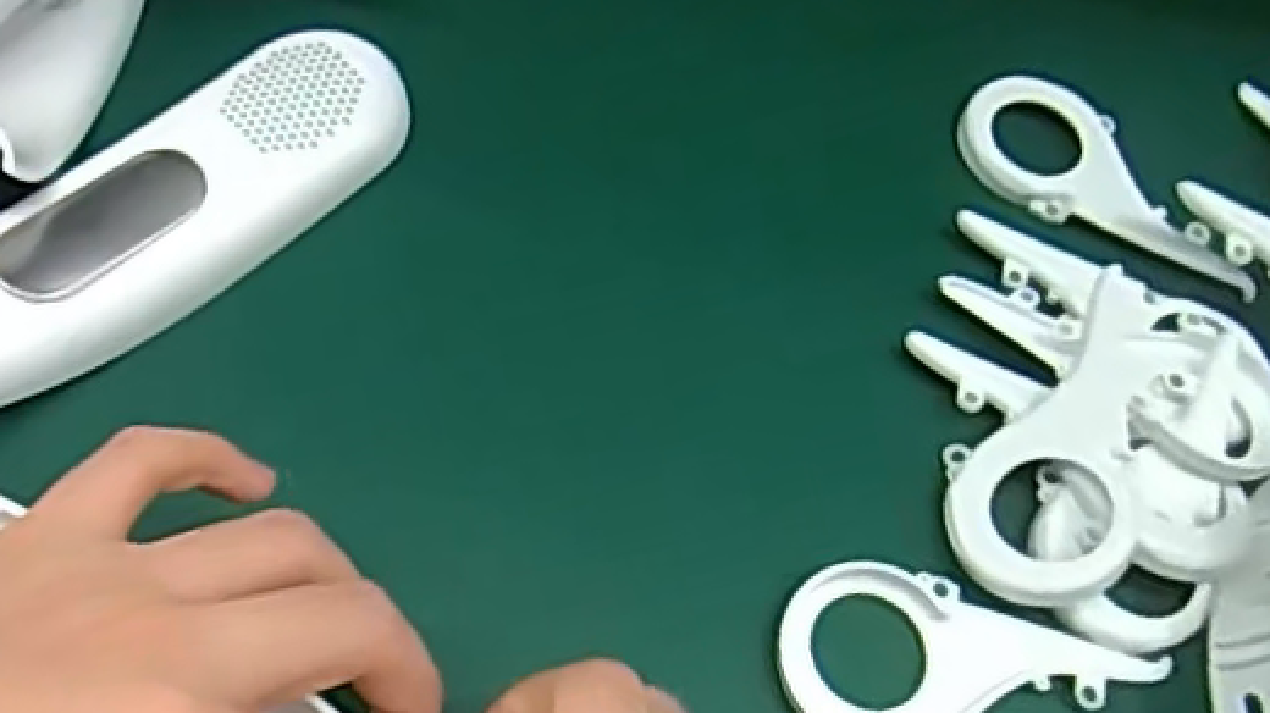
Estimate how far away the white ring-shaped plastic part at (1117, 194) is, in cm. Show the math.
Endpoints: (960, 110), (1256, 258)
Physical span: about 9.9 cm
Apparent span = sqrt((1256 - 960)^2 + (258 - 110)^2) = 331 px
Focal length: about 1360 px
Depth = focal length * physical span / apparent span = 1360 * 9.9 / 331 = 40.7 cm
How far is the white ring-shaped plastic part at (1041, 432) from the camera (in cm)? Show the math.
Endpoints: (1101, 271), (1095, 595)
Physical span: about 8.4 cm
Apparent span = sqrt((1101 - 1095)^2 + (595 - 271)^2) = 324 px
Depth = focal length * physical span / apparent span = 1360 * 8.4 / 324 = 35.3 cm
